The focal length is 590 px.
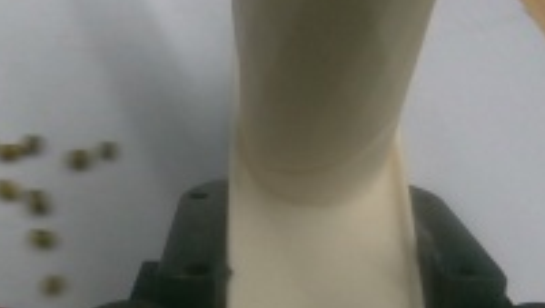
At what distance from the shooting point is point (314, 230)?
0.091 meters

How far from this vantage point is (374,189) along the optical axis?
0.096 m

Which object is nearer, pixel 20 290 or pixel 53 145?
pixel 20 290

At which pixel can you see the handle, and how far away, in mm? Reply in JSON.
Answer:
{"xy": [322, 298], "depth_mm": 83}

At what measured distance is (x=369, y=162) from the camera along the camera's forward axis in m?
0.095

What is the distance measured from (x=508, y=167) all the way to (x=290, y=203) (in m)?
0.162

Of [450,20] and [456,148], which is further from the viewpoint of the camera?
[450,20]

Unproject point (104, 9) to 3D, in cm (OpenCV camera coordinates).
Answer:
(-4.8, -4.1, 17.4)

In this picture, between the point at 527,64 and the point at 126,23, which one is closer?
the point at 126,23

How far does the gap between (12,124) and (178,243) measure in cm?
7.6

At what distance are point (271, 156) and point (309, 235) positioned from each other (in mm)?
14

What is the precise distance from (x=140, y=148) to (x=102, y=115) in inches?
0.51

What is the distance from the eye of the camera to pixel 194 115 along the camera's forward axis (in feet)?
0.556

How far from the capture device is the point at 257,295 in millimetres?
83

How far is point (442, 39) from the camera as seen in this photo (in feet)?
0.831

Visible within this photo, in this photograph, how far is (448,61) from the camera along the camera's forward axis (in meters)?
0.248

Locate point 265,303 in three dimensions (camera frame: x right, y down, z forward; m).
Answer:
(-0.001, 0.021, 0.082)

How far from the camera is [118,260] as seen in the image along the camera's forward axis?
136mm
